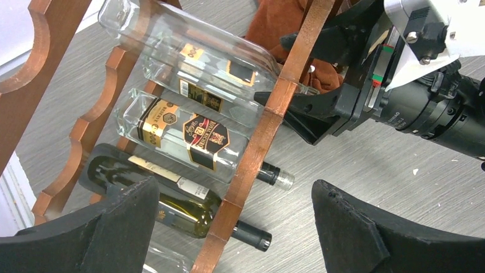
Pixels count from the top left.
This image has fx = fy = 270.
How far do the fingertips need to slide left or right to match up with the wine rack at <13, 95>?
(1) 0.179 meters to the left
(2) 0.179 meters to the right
(1)
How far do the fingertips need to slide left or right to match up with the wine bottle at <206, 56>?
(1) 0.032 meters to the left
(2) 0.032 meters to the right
(1)
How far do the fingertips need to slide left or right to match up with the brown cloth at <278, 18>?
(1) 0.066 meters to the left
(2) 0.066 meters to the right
(2)
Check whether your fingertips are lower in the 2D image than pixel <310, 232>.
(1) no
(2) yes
(1)
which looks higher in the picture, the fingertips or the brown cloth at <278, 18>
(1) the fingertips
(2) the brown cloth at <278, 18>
(2)
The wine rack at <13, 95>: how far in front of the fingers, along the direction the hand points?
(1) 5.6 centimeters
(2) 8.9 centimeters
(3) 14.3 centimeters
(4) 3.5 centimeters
(2)
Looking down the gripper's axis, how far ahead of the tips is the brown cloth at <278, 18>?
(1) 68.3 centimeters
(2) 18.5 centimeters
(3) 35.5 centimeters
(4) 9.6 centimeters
(3)
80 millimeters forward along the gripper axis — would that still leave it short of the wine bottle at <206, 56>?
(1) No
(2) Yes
(2)
